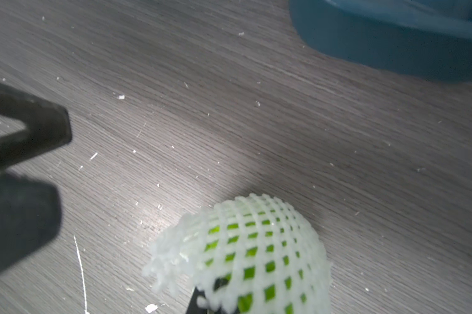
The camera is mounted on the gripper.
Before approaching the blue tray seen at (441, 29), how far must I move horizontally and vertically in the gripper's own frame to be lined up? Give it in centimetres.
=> Right 8.8 cm, then up 9.6 cm.
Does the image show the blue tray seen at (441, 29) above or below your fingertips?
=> Above.
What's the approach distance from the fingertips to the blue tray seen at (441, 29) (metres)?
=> Approximately 0.036 m.
